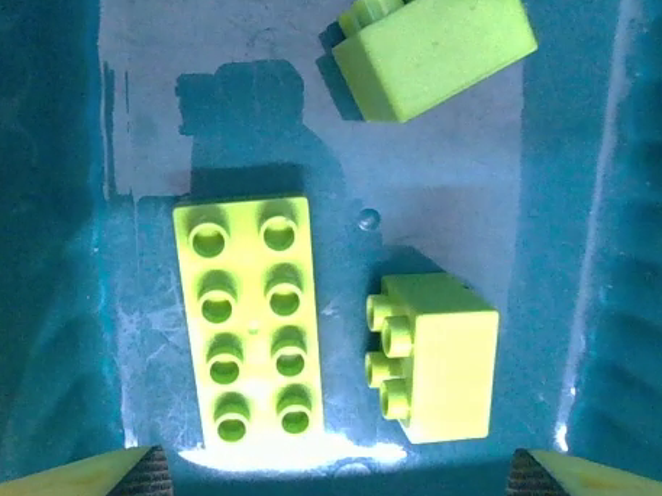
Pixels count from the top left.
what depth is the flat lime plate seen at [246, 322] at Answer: 13.7 cm
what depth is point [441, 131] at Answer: 14.5 cm
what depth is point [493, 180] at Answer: 15.0 cm
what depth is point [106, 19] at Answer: 12.6 cm
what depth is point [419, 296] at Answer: 13.4 cm
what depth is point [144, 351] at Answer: 14.4 cm
